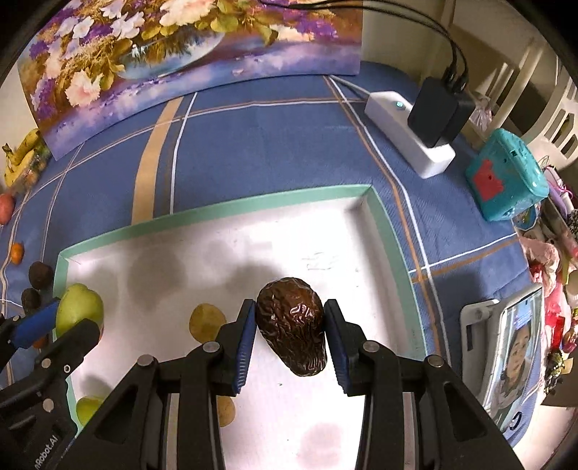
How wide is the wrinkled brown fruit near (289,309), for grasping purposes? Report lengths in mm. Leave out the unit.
32
